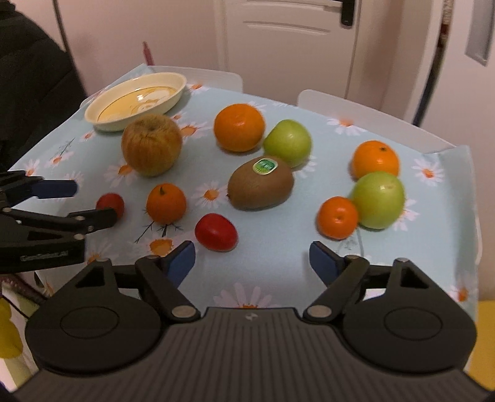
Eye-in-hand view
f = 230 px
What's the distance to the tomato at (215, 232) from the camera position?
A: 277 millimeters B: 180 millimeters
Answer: B
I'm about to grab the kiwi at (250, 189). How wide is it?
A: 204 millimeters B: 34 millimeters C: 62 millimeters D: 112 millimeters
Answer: C
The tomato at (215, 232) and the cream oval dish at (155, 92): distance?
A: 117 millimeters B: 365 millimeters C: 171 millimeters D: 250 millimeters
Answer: B
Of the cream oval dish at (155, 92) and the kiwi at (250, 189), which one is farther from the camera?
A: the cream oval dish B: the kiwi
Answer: A
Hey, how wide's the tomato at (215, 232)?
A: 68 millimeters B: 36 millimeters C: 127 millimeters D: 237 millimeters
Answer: B
